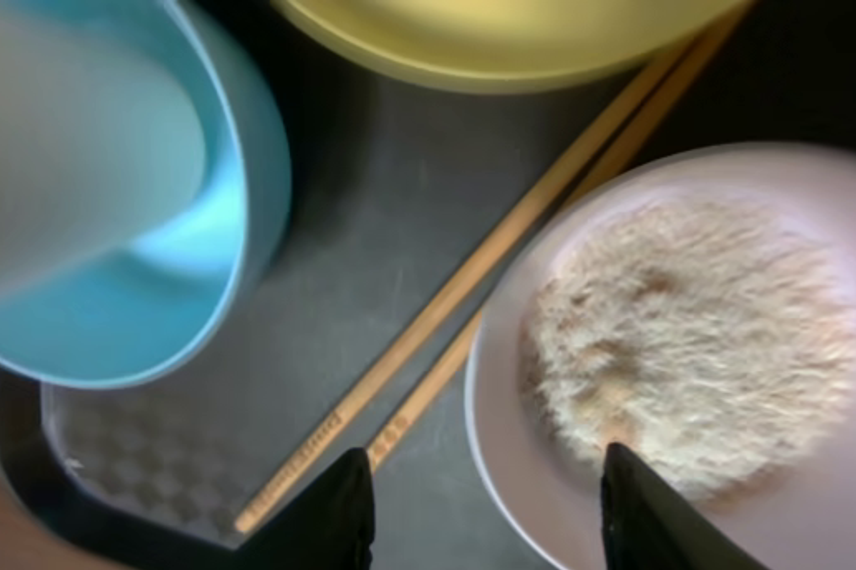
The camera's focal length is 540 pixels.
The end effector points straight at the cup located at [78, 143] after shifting 87 mm left and 53 mm up.
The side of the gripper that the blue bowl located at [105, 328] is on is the left.
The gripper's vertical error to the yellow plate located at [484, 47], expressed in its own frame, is 72 mm up.
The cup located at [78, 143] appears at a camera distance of 116 mm.
